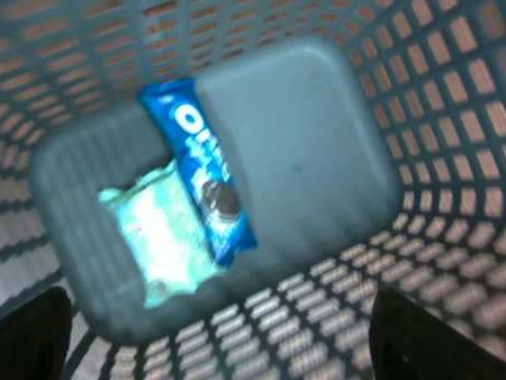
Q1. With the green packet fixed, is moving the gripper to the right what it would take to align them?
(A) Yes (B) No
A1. (B) No

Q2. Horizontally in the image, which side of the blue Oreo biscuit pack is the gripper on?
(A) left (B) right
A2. (B) right

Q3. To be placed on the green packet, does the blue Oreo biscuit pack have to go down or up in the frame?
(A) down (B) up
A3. (A) down

